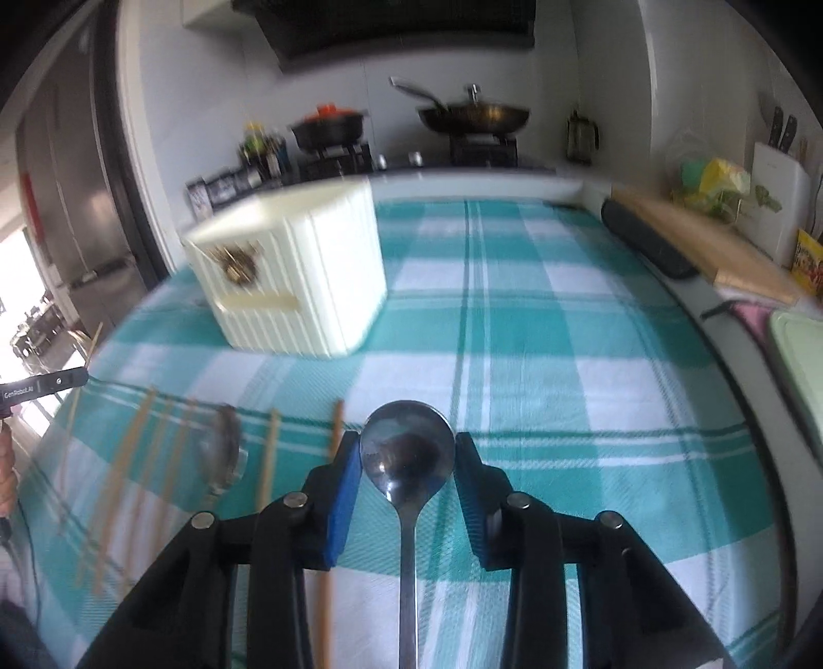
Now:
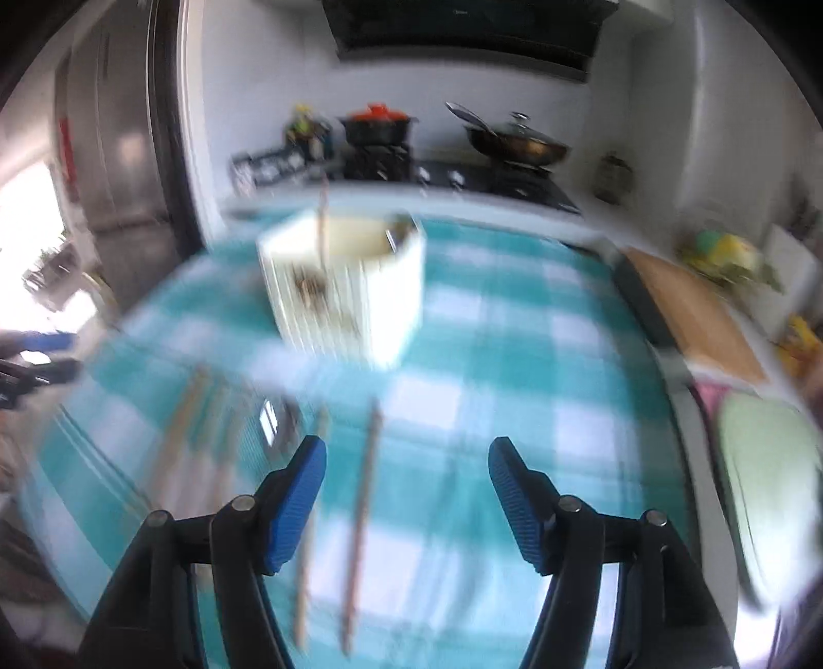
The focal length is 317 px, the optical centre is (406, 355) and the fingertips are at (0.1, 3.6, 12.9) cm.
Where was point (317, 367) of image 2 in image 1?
[267, 364]
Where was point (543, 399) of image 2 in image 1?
[554, 353]
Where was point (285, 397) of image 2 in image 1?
[230, 404]
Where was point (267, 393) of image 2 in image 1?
[211, 404]
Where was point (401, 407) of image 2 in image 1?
[369, 391]
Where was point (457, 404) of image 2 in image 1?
[443, 374]
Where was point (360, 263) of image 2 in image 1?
[284, 221]
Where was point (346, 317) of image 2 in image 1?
[284, 295]
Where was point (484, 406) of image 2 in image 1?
[479, 371]
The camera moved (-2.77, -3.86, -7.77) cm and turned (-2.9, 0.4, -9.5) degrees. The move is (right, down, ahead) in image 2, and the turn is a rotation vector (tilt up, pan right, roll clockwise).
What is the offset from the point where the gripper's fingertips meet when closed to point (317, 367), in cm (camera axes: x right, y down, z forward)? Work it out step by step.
In image 1: (267, 364)
Lens distortion: too large to triangulate
Depth by eye ≈ 34.8 cm
Right of the camera ≈ -10.0 cm
Down from the camera ≈ 1.3 cm
From the fingertips = (right, down, depth) - fingertips = (-10.0, 1.3, 34.8) - (0.1, 3.6, 12.9) = (-10.1, -2.3, 21.9) cm
Between the fingers? no
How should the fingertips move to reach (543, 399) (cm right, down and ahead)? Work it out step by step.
In image 1: (554, 353)
Lens distortion: small
Corrected for the turn = (554, 353) rotated by (2.9, -0.4, 9.5) degrees = (551, 361)
Parallax in y = 361 - 399 = -38 px
Pixels from centre = 361 - 355 = 6 px
Depth = (focal length * move down - pixels from centre * move ahead) / parallax = (317 * (-3.86) - 6 * (-7.77)) / (-38) = (-1223.62 - (-46.62)) / (-38) = -1177 / (-38) = 31.0 cm
Right of the camera ≈ 14.5 cm
Down from the camera ≈ 4.5 cm
From the fingertips = (right, down, depth) - fingertips = (14.5, 4.5, 31.0) - (0.1, 3.6, 12.9) = (14.4, 0.9, 18.1) cm
Between the fingers? no
